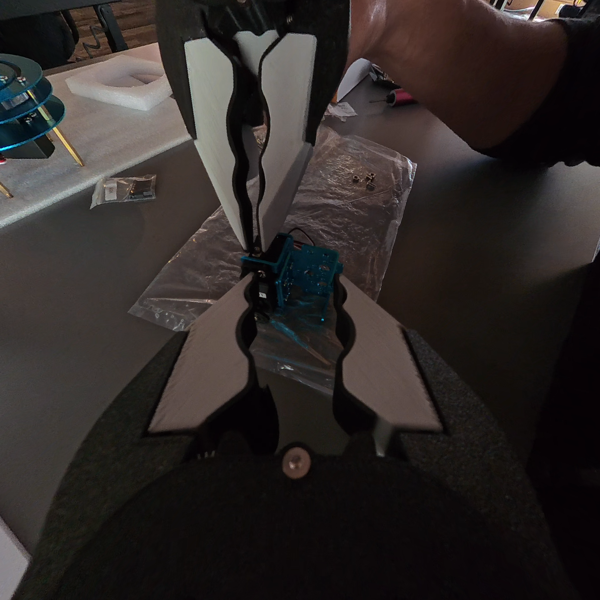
How far back from the lens is the blue bracket at (305,276)?
A. 0.814 meters
B. 0.492 meters
C. 0.297 meters
D. 0.179 meters
D

Give the depth of the spot at pixel (218,172) relative to the camera.
A. 0.248 meters
B. 0.440 meters
C. 0.140 meters
C

camera to the spot at pixel (209,414) distance pls
A. 0.065 meters
B. 0.097 meters
A

Is the spot at pixel (442,376) or the spot at pixel (7,98) the nearer one?
A. the spot at pixel (7,98)
B. the spot at pixel (442,376)
B

Farther one, the spot at pixel (302,537) or the spot at pixel (302,225)?
A. the spot at pixel (302,537)
B. the spot at pixel (302,225)
B

Please give distance of the spot at pixel (209,414) from the spot at pixel (7,98).
A. 0.184 meters
B. 0.108 meters
C. 0.313 meters
D. 0.532 meters
C

